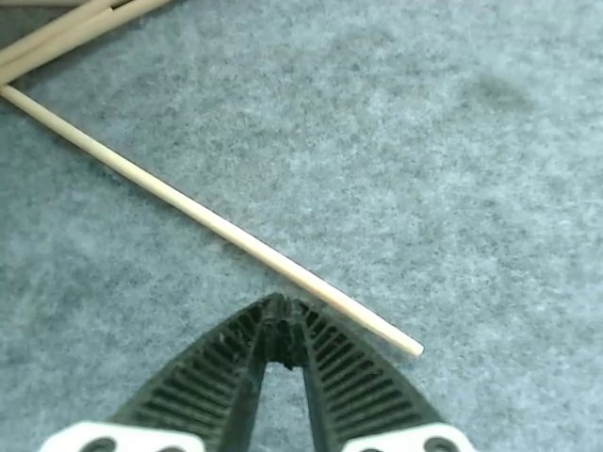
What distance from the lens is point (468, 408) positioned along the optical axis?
138 mm

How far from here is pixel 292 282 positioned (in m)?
0.152

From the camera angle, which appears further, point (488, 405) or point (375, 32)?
point (375, 32)

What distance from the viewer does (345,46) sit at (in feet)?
0.572

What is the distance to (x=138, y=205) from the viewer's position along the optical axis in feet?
0.528

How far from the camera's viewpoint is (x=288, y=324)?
4.33 inches

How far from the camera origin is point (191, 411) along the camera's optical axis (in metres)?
0.081

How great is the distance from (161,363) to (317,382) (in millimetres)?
79

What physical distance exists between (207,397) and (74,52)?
0.546ft

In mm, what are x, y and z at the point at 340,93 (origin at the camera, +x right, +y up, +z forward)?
(11, 53, 169)

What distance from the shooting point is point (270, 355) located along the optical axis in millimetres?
111

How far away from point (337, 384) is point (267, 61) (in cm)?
13.4

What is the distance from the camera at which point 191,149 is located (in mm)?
166

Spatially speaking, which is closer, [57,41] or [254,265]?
[254,265]

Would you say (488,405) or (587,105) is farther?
(587,105)

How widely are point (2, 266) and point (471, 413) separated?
173 mm

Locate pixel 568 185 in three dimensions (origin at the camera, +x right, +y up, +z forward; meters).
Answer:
(0.093, 0.015, 0.156)
